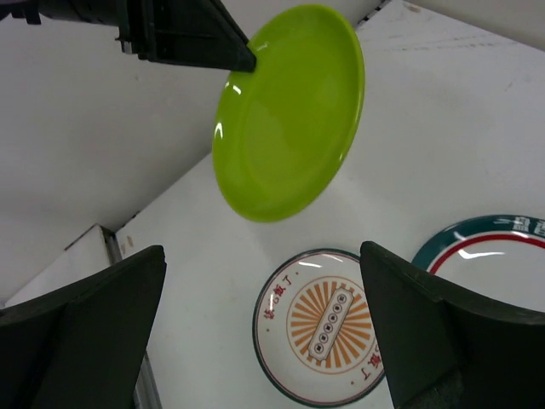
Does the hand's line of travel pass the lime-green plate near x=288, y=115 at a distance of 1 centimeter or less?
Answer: no
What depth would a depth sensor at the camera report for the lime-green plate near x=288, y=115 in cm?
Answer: ~24.0 centimeters
